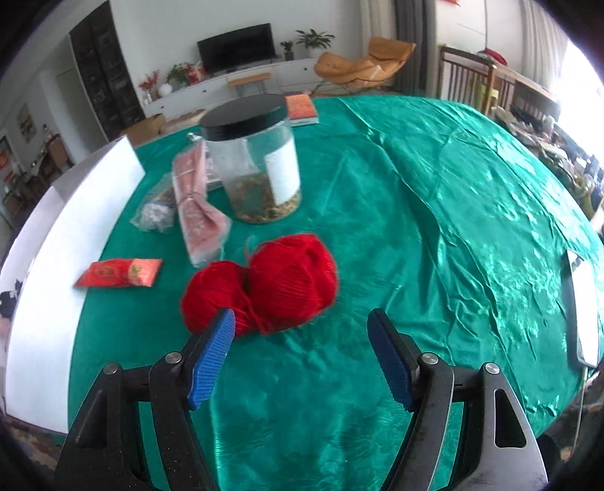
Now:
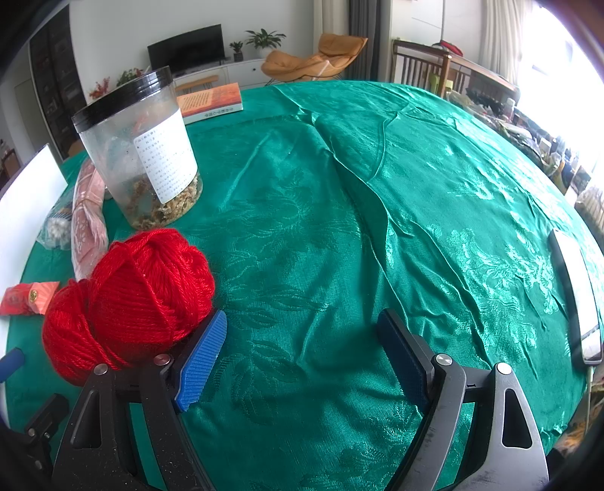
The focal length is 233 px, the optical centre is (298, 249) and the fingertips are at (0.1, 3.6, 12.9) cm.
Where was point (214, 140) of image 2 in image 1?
[301, 151]
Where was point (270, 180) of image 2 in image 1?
[357, 194]
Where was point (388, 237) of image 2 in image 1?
[439, 245]
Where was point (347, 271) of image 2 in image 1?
[413, 265]
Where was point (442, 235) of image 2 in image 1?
[475, 246]
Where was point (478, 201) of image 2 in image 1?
[507, 222]
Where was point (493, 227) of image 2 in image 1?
[515, 243]
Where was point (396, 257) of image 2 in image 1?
[444, 259]
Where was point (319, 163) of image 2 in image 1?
[391, 183]
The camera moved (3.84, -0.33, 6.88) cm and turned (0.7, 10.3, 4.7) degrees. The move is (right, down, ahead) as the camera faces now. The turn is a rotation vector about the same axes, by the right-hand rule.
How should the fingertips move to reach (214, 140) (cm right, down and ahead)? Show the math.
Match in image 1: (301, 151)
Lens distortion: too large to triangulate
Depth ≈ 25.7 cm
Right of the camera ≈ -10.7 cm
Down from the camera ≈ -13.8 cm
Offset = (right, down, depth) − fingertips = (-10.7, -13.8, 25.7) − (0.1, 3.6, 12.9) = (-10.8, -17.4, 12.8) cm
Would closing now pinch that exact spot? no
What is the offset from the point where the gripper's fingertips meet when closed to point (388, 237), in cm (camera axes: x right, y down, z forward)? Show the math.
Match in image 1: (439, 245)
Lens distortion: too large to triangulate
Depth ≈ 14.5 cm
Right of the camera ≈ 5.9 cm
Down from the camera ≈ -0.8 cm
Offset = (right, down, depth) − fingertips = (5.9, -0.8, 14.5) − (0.1, 3.6, 12.9) = (5.8, -4.4, 1.6) cm
Would closing now pinch that exact spot? no
